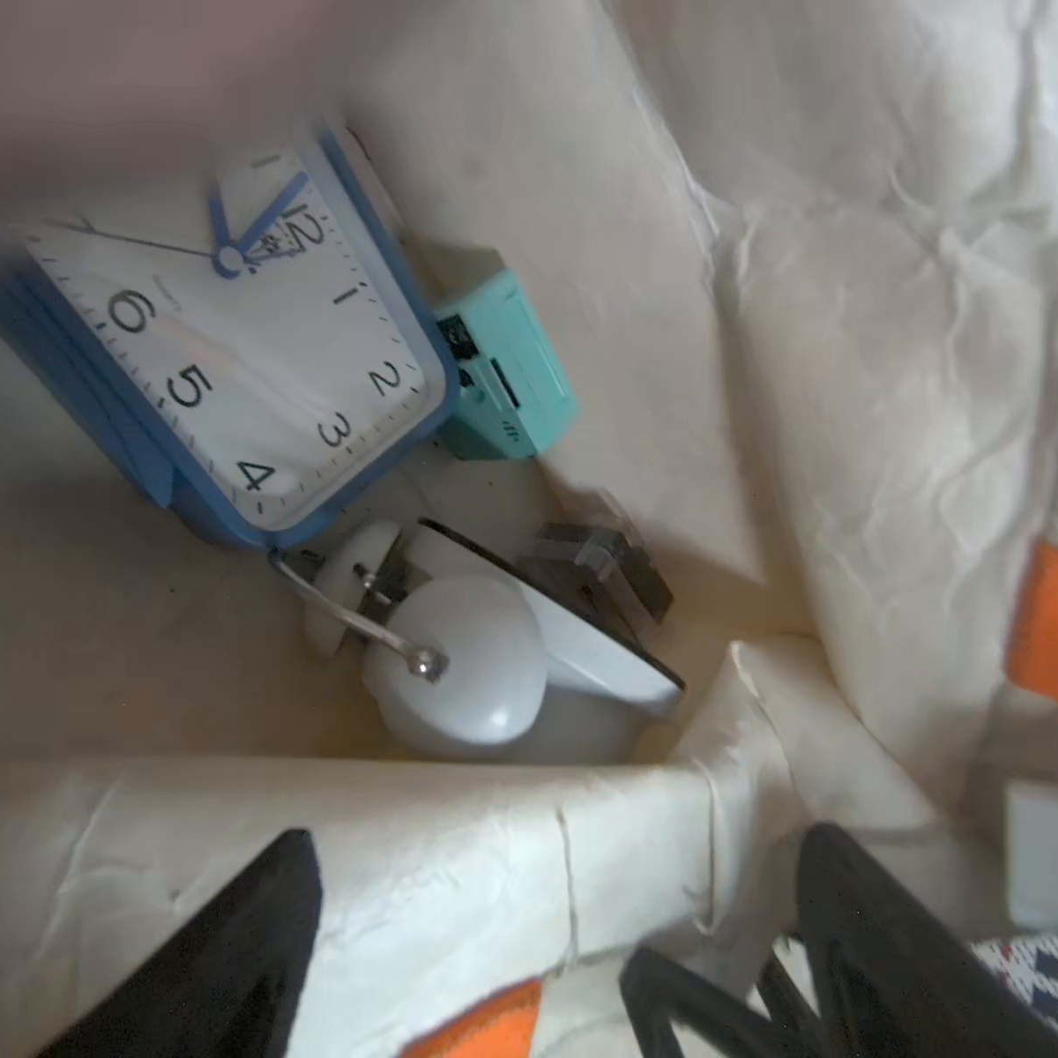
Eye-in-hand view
Which side of the white bell clock at <471, 677> is the blue alarm clock at <250, 367> not on, left or right? Answer in JSON. Answer: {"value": "right"}
If the photo were flipped upside down, which of the white bell clock at <471, 677> or the blue alarm clock at <250, 367> would end up nearer the top edge? Answer in JSON. Answer: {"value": "the white bell clock"}
Sliding the white bell clock at <471, 677> toward the blue alarm clock at <250, 367>? Push it left or right, as the camera sees it? Answer in JSON. Answer: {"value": "left"}
